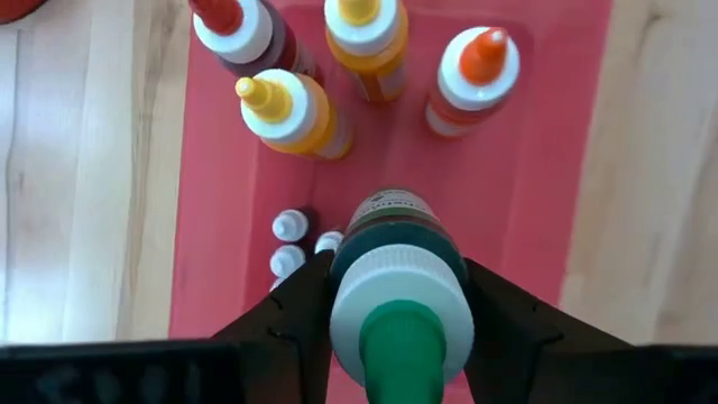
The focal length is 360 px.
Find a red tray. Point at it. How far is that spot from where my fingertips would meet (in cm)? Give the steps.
Where the fingertips would meet: at (395, 269), depth ≈ 11.0 cm
Red tray: at (495, 180), depth ≈ 24.3 cm
Forward = object depth - fingertip depth = 24.3 - 11.0 = 13.3 cm
Right of the fingertips ≈ 7.9 cm
Down from the fingertips ≈ -3.6 cm
Total distance = √(forward² + right² + down²) = √(13.3² + 7.9² + (-3.6)²) = 15.9 cm
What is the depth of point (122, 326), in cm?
26.6
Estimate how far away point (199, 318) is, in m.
0.260
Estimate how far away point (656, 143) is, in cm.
23.4
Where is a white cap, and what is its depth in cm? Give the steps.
Pixel: (287, 258)
Edges: (272, 271), (300, 248)
Size in pixels = √((300 - 272)² + (271 - 248)²) = 36 px
Physical size ≈ 2.1 cm
Distance from the camera = focal length × physical size / size in pixels = 360 × 2.1 / 36 = 21.0 cm
